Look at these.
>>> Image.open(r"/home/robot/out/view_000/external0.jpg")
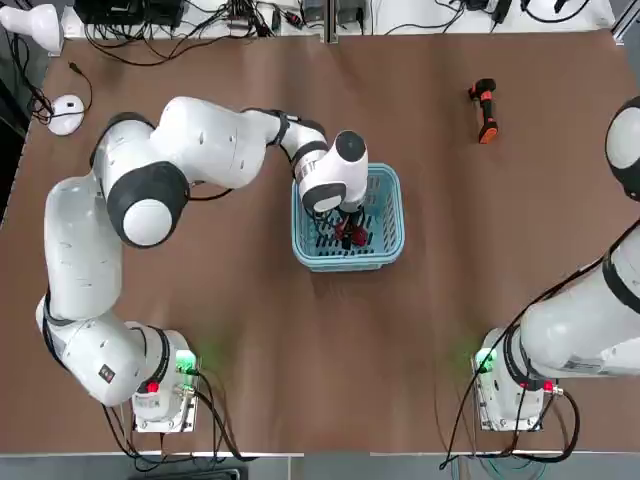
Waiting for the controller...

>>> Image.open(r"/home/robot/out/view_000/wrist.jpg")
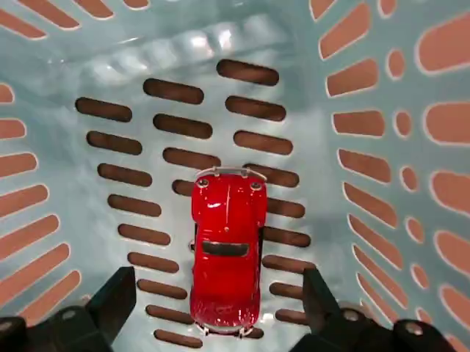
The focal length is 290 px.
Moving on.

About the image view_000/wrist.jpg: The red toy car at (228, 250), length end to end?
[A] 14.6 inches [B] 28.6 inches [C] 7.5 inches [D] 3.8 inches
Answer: [D] 3.8 inches
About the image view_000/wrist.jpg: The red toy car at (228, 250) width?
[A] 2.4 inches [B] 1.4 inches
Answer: [B] 1.4 inches
